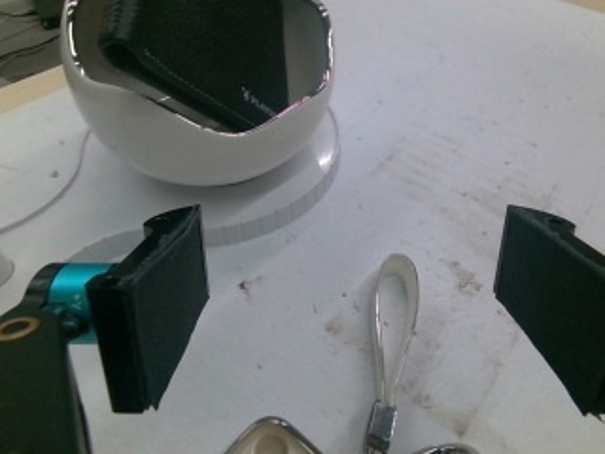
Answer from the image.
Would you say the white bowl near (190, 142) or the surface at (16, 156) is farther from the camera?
The surface at (16, 156) is the more distant one.
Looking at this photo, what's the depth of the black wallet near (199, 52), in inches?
Close to 6.9 inches.
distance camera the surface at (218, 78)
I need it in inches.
7.3 inches, roughly.
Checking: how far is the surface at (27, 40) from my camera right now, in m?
The camera is 1.686 metres from the surface at (27, 40).
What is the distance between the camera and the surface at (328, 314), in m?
The depth is 0.202 metres.
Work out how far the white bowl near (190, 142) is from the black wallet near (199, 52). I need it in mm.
They're about 38 millimetres apart.
